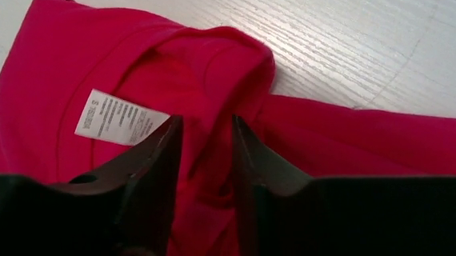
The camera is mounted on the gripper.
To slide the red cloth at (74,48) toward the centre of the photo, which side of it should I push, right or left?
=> left
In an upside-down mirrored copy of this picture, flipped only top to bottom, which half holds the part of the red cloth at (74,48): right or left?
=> left
